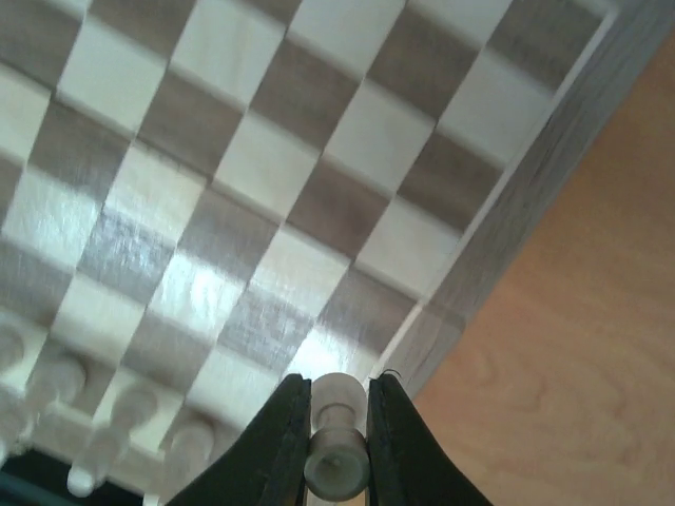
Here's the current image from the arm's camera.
<question>Give the depth of pixel (418, 124) relative to the camera. [centimeters]</question>
<answer>15</answer>
<question>Judging by depth only, is pixel (540, 89) nearer to the viewer than pixel (220, 401)?</question>
<answer>yes</answer>
<question>Depth reading at pixel (631, 250) (centimeters)?</question>
<answer>19</answer>
<question>Could you estimate how far pixel (516, 180) is from the camera (centimeters)?</question>
<answer>15</answer>
